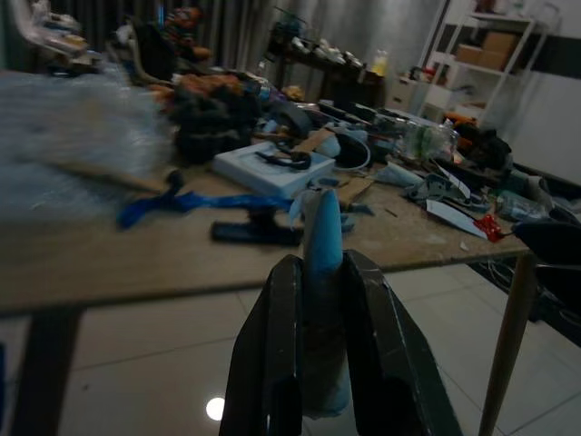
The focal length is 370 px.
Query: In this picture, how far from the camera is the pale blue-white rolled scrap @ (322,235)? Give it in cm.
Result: 10.4 centimeters.
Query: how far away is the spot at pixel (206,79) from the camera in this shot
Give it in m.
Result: 0.663 meters.
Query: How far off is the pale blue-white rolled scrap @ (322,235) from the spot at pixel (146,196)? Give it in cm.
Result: 35.3 centimeters.
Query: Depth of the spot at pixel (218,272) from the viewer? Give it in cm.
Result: 35.0 centimeters.
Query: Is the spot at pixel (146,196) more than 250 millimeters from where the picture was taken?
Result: Yep.
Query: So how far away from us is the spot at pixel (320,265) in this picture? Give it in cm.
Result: 10.0 centimeters.
